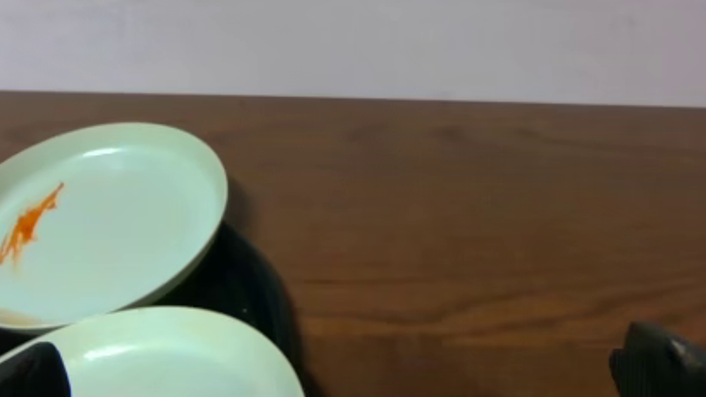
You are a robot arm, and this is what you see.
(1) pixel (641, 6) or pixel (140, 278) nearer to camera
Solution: Pixel (140, 278).
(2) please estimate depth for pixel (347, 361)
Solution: 31.3 centimeters.
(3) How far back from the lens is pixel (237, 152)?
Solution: 50.4 centimeters.
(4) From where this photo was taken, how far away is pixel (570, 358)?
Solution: 32.1 centimeters.
